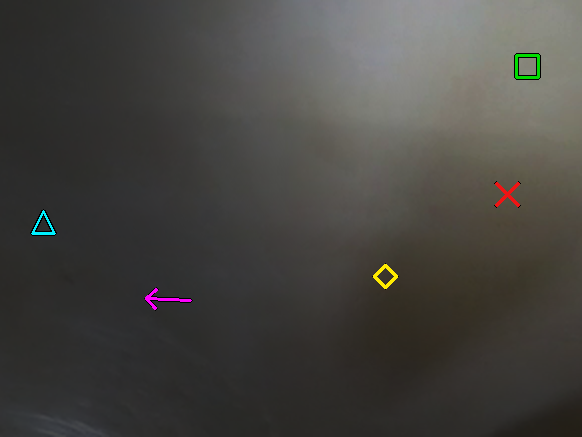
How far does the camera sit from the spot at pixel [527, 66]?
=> 6.0 cm
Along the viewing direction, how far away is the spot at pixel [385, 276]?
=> 7.4 cm
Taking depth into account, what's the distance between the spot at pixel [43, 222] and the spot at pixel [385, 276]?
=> 3.5 cm
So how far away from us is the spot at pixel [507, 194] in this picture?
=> 6.6 cm
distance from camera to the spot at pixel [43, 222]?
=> 8.2 cm
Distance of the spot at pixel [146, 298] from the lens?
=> 8.3 cm
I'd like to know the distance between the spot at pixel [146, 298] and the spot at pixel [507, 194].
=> 3.9 cm
